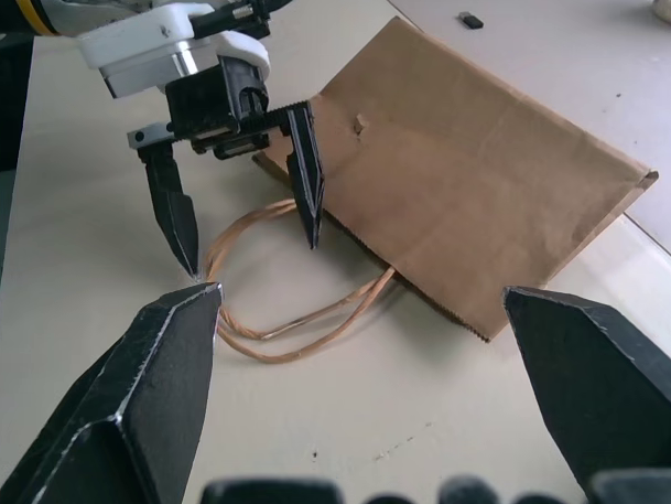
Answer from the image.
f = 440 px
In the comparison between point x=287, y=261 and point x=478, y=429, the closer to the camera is point x=478, y=429.
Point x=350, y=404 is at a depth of 21 cm.
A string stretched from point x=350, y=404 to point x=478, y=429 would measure 6 cm.
